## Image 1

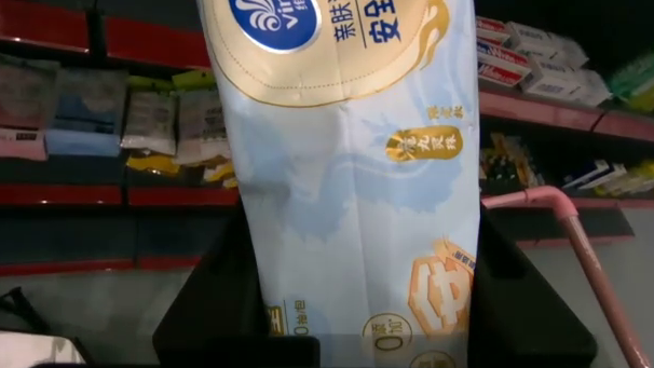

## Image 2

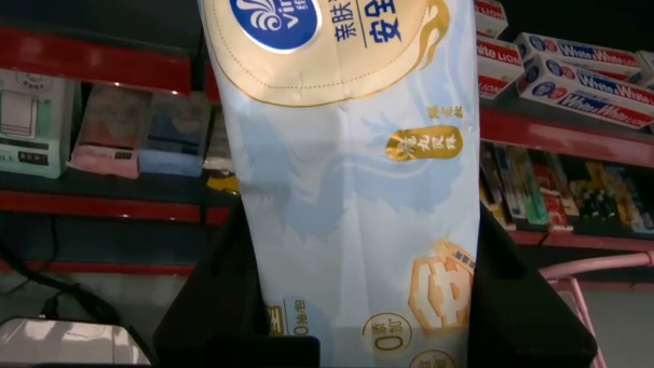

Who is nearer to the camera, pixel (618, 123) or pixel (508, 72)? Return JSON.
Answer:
{"answer": "pixel (508, 72)"}
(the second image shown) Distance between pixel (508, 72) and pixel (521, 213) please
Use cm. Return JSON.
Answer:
{"answer_cm": 60.7}
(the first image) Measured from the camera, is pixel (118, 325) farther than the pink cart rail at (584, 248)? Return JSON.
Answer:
{"answer": true}
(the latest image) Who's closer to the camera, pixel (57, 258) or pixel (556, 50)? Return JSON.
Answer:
{"answer": "pixel (556, 50)"}
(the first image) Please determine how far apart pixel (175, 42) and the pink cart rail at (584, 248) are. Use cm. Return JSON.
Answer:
{"answer_cm": 65.6}
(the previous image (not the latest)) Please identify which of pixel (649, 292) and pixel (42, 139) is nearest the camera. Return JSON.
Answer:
{"answer": "pixel (42, 139)"}
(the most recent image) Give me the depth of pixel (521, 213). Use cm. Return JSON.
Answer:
{"answer_cm": 89.2}
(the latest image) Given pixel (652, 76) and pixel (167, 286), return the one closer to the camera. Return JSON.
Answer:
{"answer": "pixel (652, 76)"}
